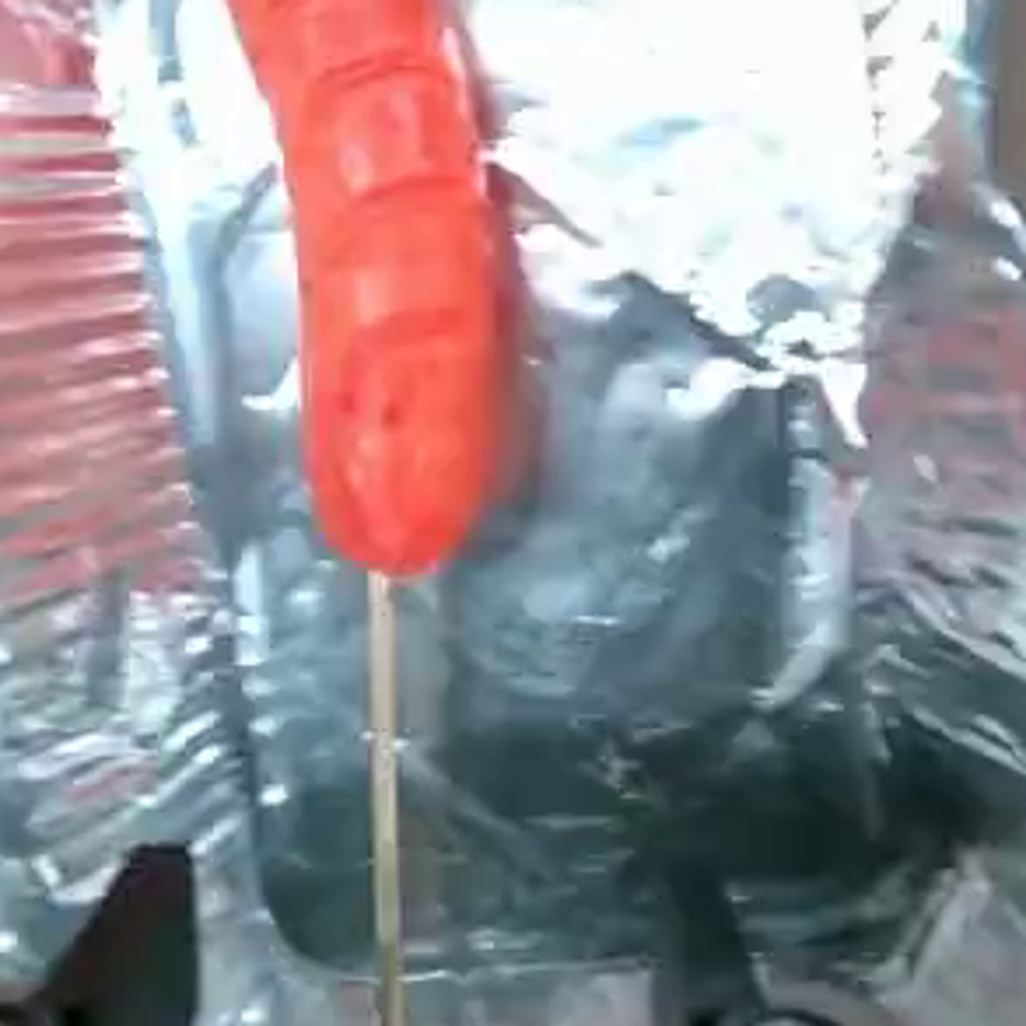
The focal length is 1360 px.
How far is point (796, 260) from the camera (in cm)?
19.7
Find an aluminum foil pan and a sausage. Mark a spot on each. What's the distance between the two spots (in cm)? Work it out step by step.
Aluminum foil pan: pixel (950, 593), depth: about 17.3 cm
Sausage: pixel (393, 278), depth: about 19.3 cm
Difference across the image: about 8.4 cm
Depth difference = 19.3 - 17.3 = 2.0 cm
Straight-line distance = sqrt(difference across the image^2 + depth difference^2) = sqrt(8.4^2 + 2.0^2) = 8.6 cm
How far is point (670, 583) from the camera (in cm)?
20.9
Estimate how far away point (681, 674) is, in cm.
21.1
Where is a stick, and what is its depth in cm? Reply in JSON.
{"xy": [383, 835], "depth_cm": 22.0}
